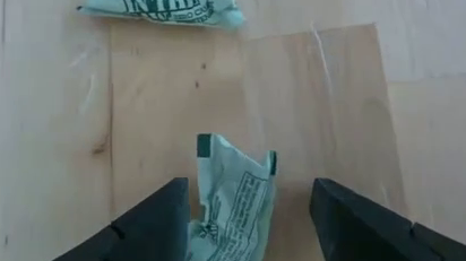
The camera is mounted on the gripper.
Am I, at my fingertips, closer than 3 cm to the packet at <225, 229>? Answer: Yes.
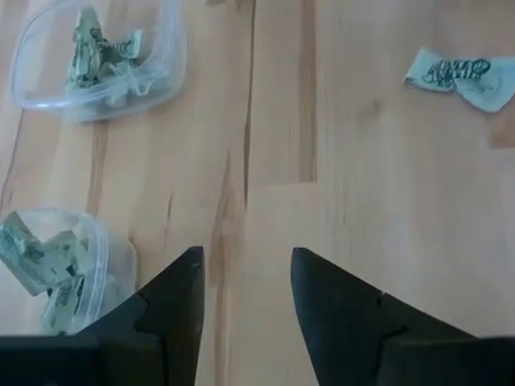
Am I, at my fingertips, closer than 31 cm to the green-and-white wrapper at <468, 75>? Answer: Yes.
